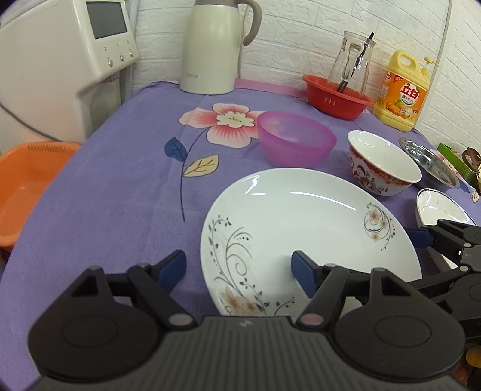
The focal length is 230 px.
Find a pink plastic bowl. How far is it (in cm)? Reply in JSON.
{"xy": [303, 147], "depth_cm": 22.9}
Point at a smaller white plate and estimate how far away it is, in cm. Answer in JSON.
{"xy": [435, 205], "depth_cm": 24.7}
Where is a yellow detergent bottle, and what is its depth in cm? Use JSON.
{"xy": [405, 88], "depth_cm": 45.8}
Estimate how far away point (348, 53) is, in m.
0.38
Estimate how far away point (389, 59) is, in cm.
49.3
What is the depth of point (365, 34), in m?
0.45
